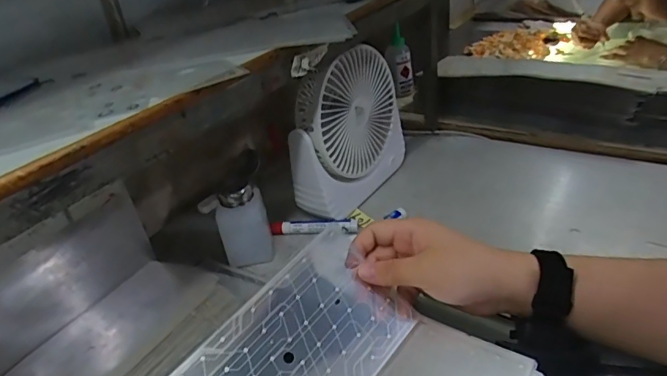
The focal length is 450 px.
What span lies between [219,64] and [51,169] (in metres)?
0.167

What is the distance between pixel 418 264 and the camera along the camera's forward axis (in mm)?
366

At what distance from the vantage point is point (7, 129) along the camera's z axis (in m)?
0.310

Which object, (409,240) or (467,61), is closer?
(409,240)

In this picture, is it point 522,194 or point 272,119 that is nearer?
point 522,194

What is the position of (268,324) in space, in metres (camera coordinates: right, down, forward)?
(-0.051, 0.108, 0.354)

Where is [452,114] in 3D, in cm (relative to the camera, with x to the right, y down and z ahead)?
(21.9, -13.5, 82.9)

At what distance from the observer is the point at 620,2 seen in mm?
1177

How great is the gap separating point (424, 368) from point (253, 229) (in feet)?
0.852

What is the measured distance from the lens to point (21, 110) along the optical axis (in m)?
0.343

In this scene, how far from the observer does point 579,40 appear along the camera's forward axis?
122.0 centimetres

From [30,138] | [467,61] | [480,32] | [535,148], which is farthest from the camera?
[480,32]

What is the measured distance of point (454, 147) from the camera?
730 mm

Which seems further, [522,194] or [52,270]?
[522,194]

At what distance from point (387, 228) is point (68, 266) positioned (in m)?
0.334

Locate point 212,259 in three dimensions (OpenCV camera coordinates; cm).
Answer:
(-15.1, 9.0, 56.2)

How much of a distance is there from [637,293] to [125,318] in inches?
18.15

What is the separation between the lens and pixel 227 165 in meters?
0.801

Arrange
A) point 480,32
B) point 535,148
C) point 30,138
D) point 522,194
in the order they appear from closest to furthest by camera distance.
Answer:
point 30,138 < point 522,194 < point 535,148 < point 480,32

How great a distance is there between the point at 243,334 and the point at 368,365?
0.102m

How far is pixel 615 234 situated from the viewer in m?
0.508

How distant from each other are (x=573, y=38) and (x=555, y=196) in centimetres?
84.8

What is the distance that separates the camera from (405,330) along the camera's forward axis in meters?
0.379
